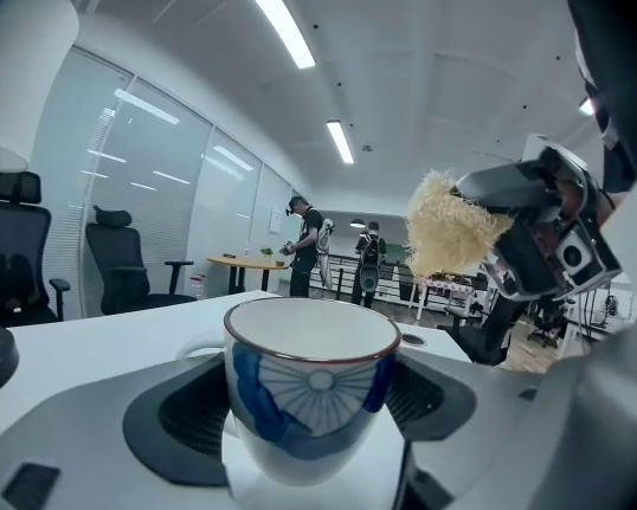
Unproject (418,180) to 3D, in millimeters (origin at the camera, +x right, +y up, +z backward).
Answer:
(2499, 1869, -4029)

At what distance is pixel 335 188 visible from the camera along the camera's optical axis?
4677 mm

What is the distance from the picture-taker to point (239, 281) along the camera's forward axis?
88.30 inches

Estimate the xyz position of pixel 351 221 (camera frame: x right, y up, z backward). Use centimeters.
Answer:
(108.8, 110.9, -589.8)

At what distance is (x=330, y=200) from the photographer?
15.422 ft

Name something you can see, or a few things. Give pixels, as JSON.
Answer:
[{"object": "cup", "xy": [309, 388]}]

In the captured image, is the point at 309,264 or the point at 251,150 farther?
the point at 251,150

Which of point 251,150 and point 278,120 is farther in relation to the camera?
point 278,120

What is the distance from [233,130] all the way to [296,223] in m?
2.475

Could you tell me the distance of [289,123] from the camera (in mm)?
3224

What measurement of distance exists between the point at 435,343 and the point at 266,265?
1.733 metres

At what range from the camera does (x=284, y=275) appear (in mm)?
4349

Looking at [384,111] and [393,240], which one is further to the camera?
[393,240]

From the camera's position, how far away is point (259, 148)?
264.8 cm

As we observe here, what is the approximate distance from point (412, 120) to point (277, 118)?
2539 millimetres

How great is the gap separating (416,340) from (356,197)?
14.929ft

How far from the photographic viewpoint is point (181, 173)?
1521mm

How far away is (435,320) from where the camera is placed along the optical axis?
3.124 m
